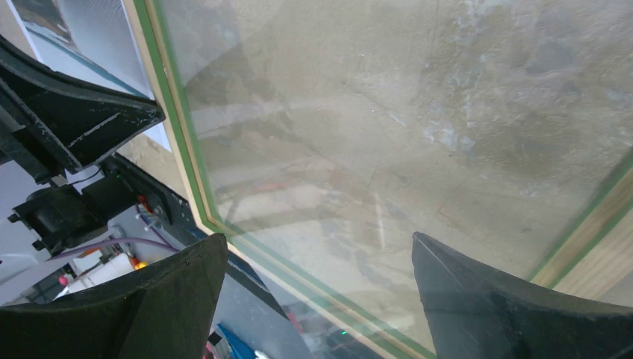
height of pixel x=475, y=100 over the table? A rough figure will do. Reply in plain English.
Its height is 0 millimeters.
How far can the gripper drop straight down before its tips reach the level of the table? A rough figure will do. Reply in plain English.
The drop is 75 millimeters.
